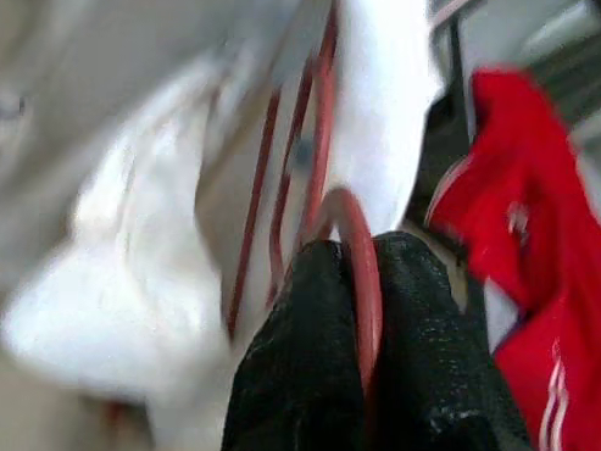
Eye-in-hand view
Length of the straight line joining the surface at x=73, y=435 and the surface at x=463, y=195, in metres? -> 0.797 m.
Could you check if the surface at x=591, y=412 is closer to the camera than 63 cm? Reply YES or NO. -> YES.
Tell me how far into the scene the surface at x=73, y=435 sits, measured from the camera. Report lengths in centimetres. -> 85.5 cm.
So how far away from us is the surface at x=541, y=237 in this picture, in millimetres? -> 397 mm.
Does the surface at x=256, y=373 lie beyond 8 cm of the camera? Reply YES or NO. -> NO.
